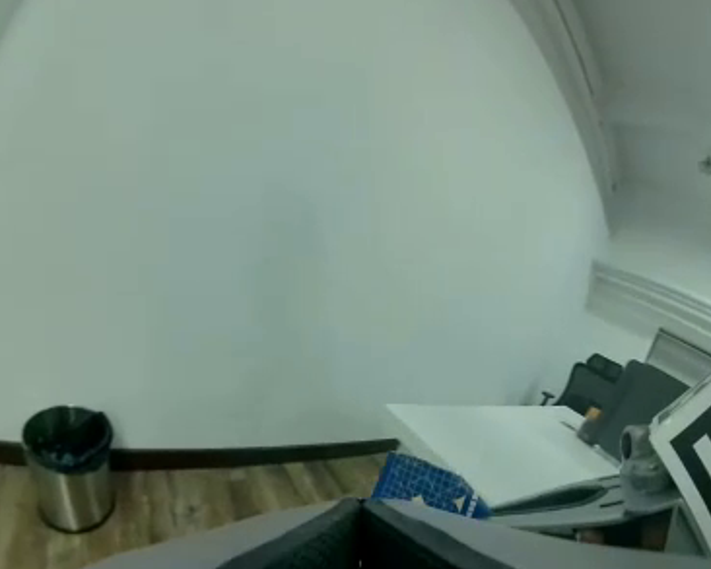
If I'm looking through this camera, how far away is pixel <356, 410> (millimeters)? 1285 mm
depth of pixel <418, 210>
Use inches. 47.0 in
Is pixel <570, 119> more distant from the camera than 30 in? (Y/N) Y
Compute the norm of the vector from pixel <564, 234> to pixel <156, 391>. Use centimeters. 270.9 cm
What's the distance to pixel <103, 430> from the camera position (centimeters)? 58.9 cm
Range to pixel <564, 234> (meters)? 2.065 m
